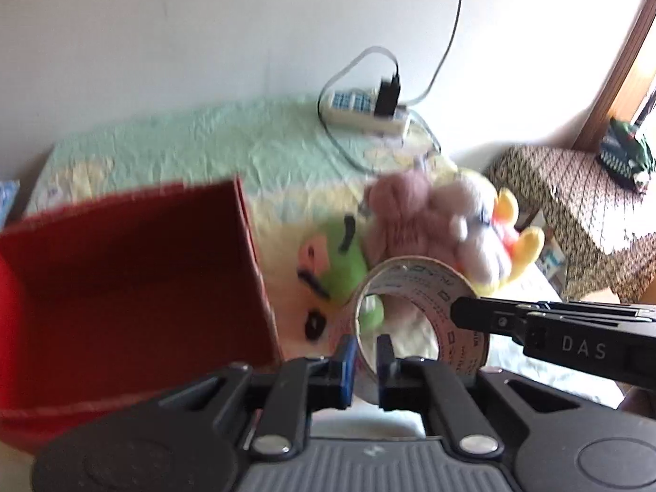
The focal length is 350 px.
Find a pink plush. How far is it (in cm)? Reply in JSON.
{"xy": [406, 226], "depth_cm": 35.4}
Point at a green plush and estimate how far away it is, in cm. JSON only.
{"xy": [332, 265], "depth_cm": 33.7}
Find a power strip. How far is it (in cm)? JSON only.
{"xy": [351, 109], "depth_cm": 63.0}
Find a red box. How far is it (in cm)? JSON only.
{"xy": [122, 297], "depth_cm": 32.6}
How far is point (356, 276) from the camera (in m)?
0.34
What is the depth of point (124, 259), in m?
0.30
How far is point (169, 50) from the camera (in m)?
0.48
